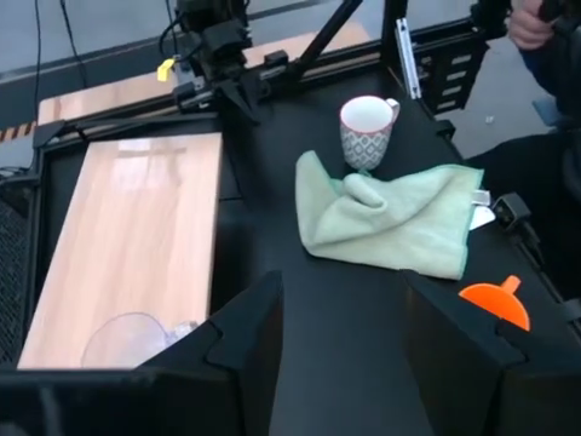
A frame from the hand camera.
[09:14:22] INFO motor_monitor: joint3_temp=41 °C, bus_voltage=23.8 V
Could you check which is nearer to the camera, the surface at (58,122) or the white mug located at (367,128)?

the white mug located at (367,128)

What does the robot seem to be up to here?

Probably handling items on a table

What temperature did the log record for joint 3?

41 °C

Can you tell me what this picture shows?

Seen from above a dark gripper, a black work surface holds a patterned mug, a crumpled pale green cloth, an orange cup-like item, and a light wooden board with a clear round object on it, while a person's hand is visible at the upper right.

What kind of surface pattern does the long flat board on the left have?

Light wood grain

